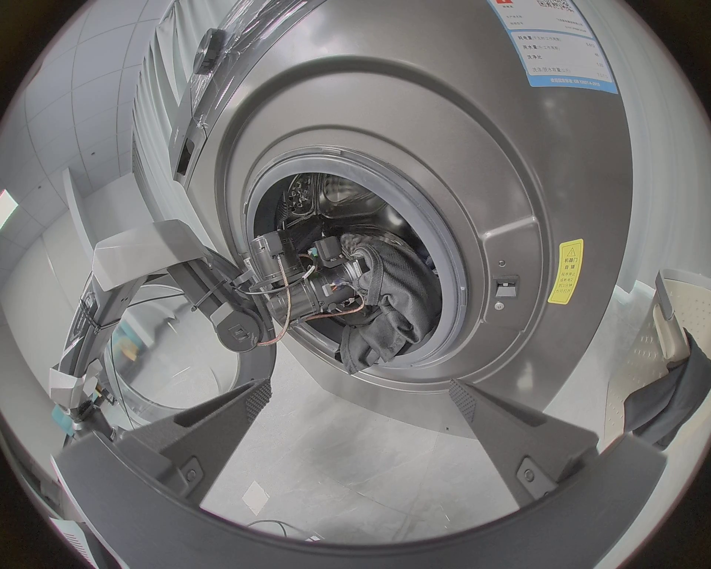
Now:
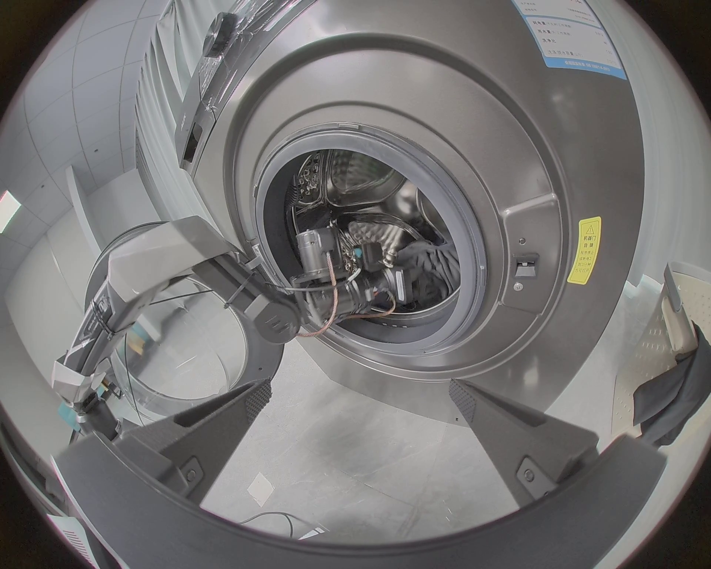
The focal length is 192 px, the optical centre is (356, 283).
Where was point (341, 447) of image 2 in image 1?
[334, 456]
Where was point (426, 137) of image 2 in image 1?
[406, 163]
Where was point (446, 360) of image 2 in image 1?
[432, 373]
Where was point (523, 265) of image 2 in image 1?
[504, 285]
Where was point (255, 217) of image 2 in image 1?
[246, 232]
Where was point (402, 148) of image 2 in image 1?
[383, 174]
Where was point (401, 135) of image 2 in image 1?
[382, 160]
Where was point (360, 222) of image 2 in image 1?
[351, 233]
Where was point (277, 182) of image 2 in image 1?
[266, 201]
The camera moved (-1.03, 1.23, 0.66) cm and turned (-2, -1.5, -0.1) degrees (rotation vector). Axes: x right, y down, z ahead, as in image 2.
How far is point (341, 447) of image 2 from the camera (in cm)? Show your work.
Match in image 1: (334, 456)
Lens distortion: too large to triangulate
Depth ~ 43.8 cm
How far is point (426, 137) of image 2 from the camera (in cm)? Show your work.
Match in image 1: (406, 163)
Lens distortion: too large to triangulate
Depth ~ 11.1 cm
